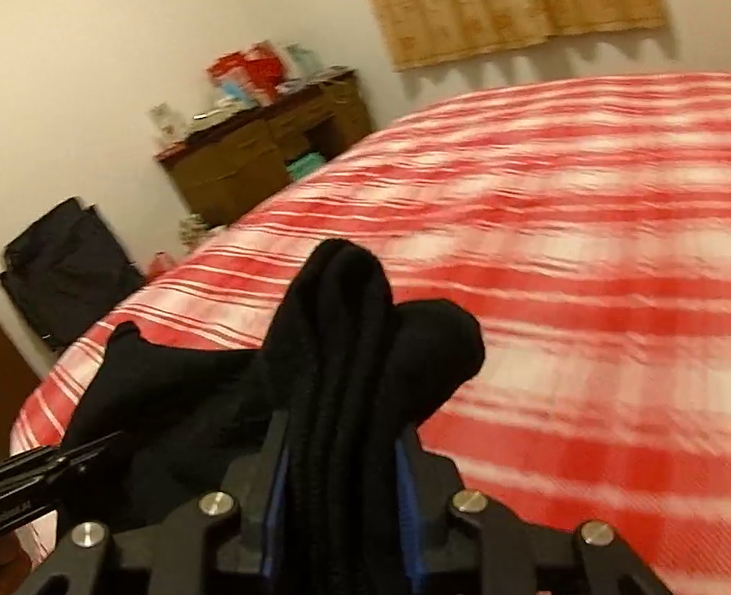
- Please tell me whether the point at 281,90 or the point at 442,498 is farther from the camera.
A: the point at 442,498
B: the point at 281,90
- B
- the camera and the point at 55,134 more than 3 m apart?
A: Yes
B: No
- B
- Tell me which of the point at 414,514 and the point at 64,284 is more distant from the lens.
A: the point at 414,514
B: the point at 64,284
- B
- What's the camera's distance to the point at 28,83?
A: 1.36 m
B: 2.15 m
- A
- For this image, determine the depth of the point at 447,24.
A: 1.77 m
B: 0.80 m
C: 1.19 m
D: 0.53 m
- A
- Please estimate how far the point at 28,83 lies from the point at 442,498.
A: 2.29 m
B: 3.74 m
- A
